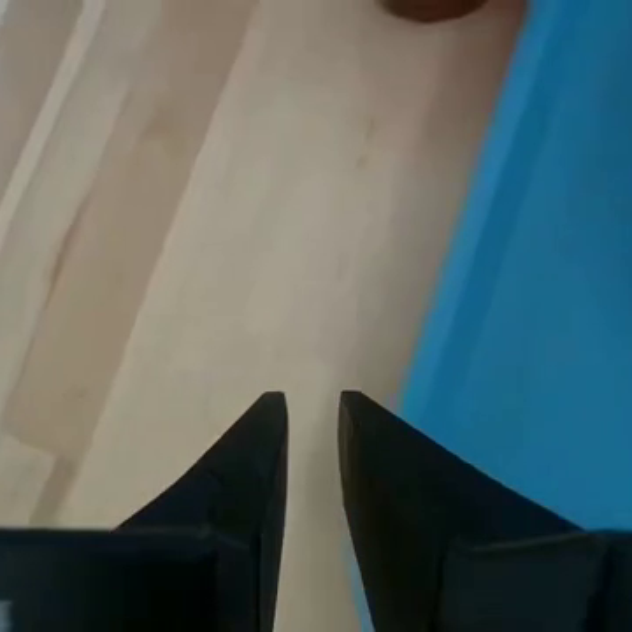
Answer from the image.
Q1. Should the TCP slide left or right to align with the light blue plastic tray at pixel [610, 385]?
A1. Right, no doubt.

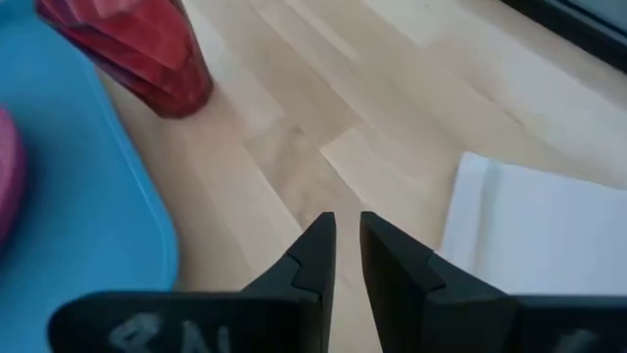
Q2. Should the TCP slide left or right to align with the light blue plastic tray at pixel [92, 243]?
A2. Left, no doubt.

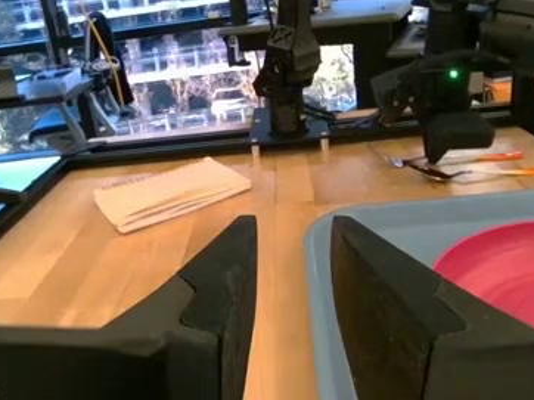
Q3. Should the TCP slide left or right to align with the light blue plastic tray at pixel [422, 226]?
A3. Right, no doubt.

